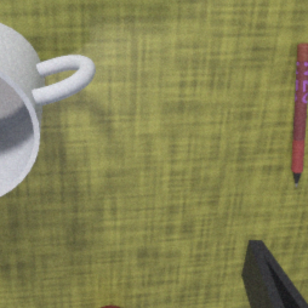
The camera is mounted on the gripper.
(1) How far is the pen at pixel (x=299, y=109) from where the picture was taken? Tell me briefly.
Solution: The range from the camera to the pen at pixel (x=299, y=109) is 34.3 cm.
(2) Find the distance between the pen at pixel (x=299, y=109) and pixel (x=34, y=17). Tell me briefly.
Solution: As the crow flies, the pen at pixel (x=299, y=109) to pixel (x=34, y=17) is 21.8 cm.
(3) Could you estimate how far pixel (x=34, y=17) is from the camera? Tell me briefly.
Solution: Pixel (x=34, y=17) has a depth from the camera of 27.2 cm.
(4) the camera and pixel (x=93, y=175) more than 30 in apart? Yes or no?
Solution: No
